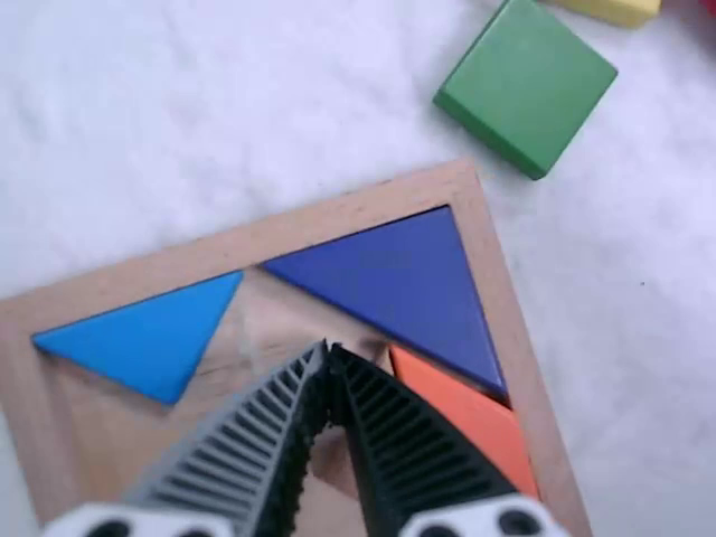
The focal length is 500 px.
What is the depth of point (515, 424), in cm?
12.3
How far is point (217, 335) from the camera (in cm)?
12.4
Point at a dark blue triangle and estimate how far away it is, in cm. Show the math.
Position in the image: (398, 274)
Opposite edges: (383, 331), (448, 208)
Span in pixels = sqrt((448 - 383)^2 + (331 - 208)^2) = 139 px
Real span: about 3.4 cm
Distance from the camera = focal length * real span / span in pixels = 500 * 3.4 / 139 = 12.2 cm
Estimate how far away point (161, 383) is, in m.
0.115
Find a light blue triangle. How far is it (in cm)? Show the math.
Position in the image: (148, 344)
Opposite edges: (136, 303), (168, 403)
Span in pixels = sqrt((168 - 136)^2 + (403 - 303)^2) = 105 px
Real span: about 2.4 cm
Distance from the camera = focal length * real span / span in pixels = 500 * 2.4 / 105 = 11.4 cm
